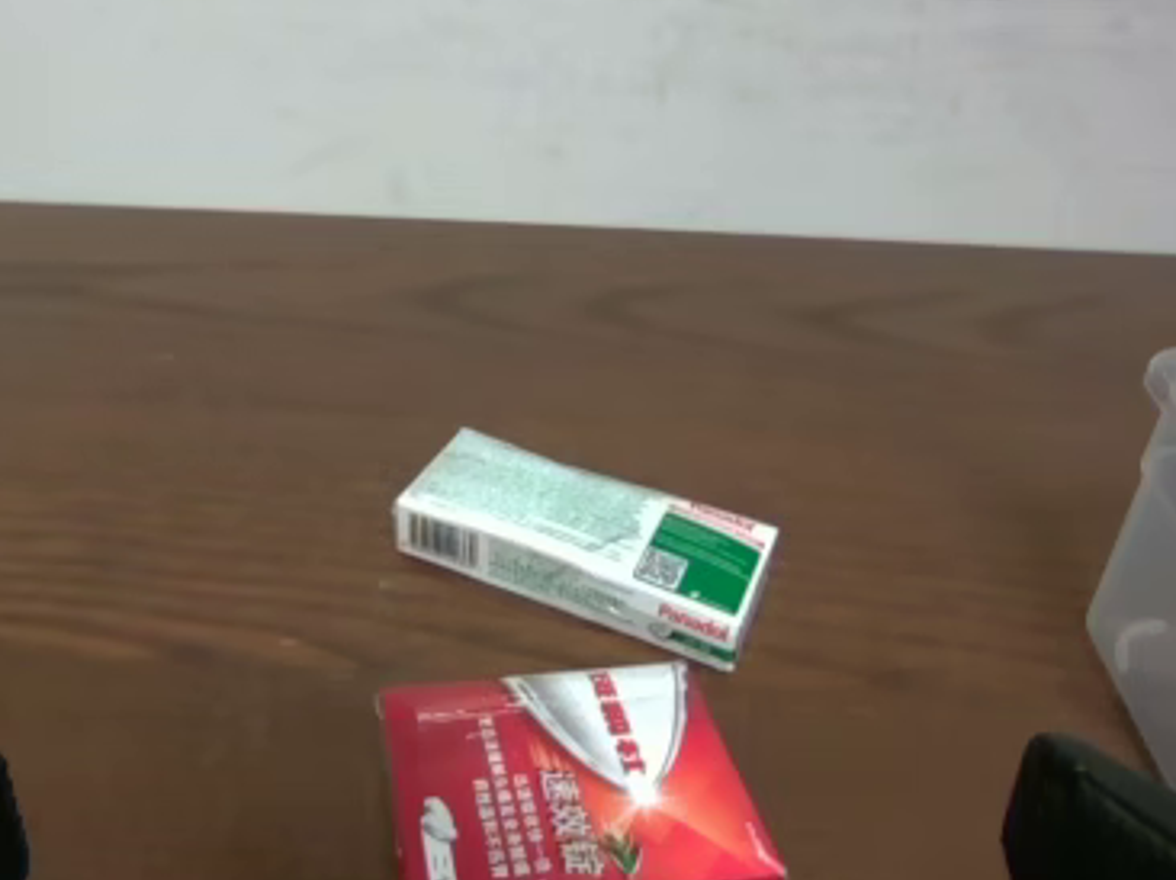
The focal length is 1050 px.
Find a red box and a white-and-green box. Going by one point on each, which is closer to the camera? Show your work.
Red box: at (586, 852), depth ≈ 23.3 cm
White-and-green box: at (599, 547), depth ≈ 33.2 cm
Compare the depths: 23.3 < 33.2
Closer to the camera: red box
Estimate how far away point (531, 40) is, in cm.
54.6
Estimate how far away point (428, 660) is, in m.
0.327
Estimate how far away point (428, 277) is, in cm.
55.2
